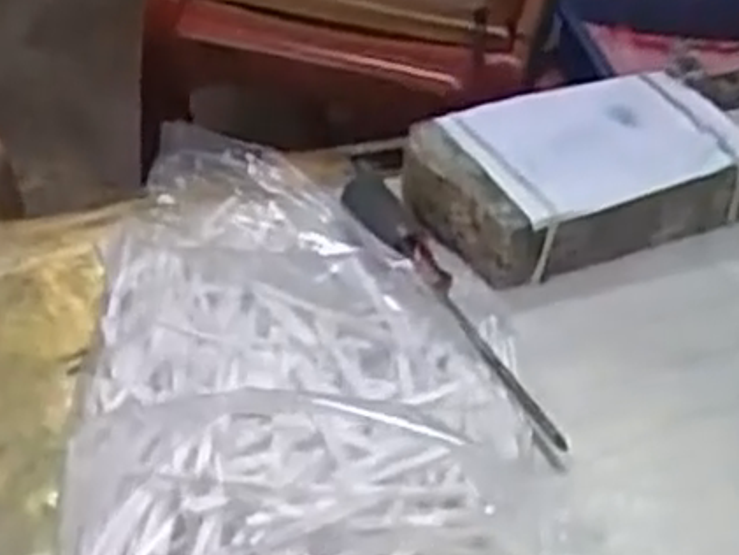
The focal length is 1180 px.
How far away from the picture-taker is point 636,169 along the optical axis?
0.568m

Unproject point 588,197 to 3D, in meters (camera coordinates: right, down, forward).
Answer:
(0.101, -0.037, 0.543)

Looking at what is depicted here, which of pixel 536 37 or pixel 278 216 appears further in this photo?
pixel 536 37

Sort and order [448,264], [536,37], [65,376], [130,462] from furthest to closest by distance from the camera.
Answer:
1. [536,37]
2. [448,264]
3. [65,376]
4. [130,462]

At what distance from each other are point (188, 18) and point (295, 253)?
70.2 centimetres

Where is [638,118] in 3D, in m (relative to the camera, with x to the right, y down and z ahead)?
(0.139, -0.082, 0.609)

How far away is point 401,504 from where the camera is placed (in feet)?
1.360

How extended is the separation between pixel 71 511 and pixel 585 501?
0.645 ft

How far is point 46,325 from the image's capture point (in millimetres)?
519

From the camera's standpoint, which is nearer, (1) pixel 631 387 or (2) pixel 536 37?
(1) pixel 631 387

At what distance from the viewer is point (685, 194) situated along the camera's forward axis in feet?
1.875

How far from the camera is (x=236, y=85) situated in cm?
117.7

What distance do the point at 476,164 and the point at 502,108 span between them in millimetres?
56

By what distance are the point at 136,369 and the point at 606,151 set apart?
0.840 feet

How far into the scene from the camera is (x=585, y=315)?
1.779 feet

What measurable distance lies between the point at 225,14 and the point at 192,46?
0.046m

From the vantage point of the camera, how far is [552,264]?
562 mm

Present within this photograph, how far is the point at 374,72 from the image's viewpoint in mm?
1141

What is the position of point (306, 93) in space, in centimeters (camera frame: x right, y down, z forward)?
(-6.3, -18.3, 116.9)

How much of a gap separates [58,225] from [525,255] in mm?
223

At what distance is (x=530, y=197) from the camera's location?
542mm

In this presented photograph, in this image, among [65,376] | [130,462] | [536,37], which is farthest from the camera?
[536,37]

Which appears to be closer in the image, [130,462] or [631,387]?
[130,462]
